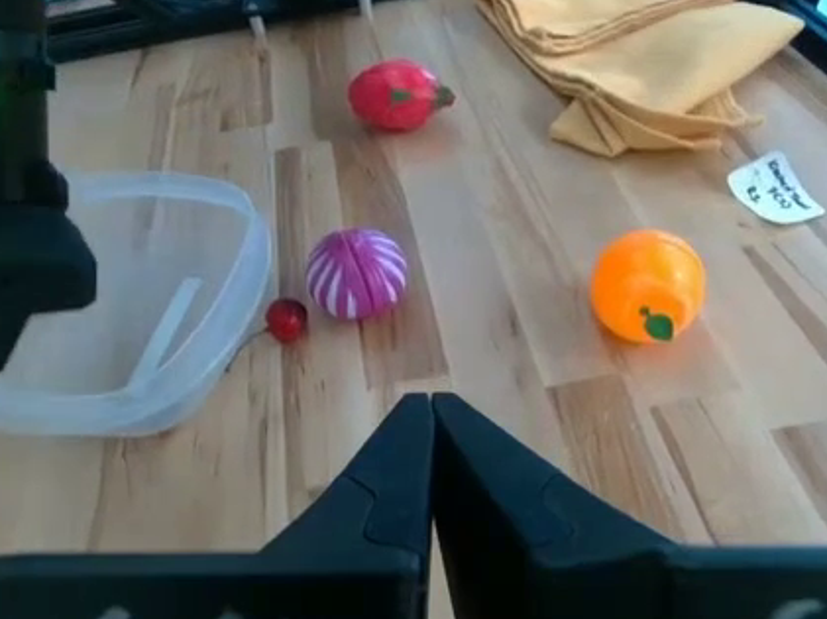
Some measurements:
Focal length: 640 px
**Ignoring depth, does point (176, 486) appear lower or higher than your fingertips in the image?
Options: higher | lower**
lower

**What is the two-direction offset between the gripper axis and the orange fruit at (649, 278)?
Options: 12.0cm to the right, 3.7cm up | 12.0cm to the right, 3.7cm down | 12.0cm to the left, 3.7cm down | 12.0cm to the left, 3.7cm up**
12.0cm to the right, 3.7cm down

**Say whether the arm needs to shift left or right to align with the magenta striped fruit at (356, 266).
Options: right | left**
left

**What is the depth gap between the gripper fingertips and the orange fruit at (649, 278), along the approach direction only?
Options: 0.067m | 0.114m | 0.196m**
0.196m

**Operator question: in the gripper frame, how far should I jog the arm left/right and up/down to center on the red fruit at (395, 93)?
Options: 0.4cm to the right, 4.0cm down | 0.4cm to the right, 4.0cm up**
0.4cm to the right, 4.0cm up

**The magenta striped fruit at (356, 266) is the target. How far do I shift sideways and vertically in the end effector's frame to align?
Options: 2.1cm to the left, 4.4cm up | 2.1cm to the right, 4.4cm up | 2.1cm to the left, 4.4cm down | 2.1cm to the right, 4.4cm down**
2.1cm to the left, 4.4cm down

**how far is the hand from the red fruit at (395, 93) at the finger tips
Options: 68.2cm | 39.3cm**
39.3cm

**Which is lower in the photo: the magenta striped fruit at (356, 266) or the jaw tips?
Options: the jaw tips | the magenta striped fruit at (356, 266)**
the jaw tips

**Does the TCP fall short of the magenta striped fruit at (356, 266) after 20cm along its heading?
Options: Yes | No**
Yes

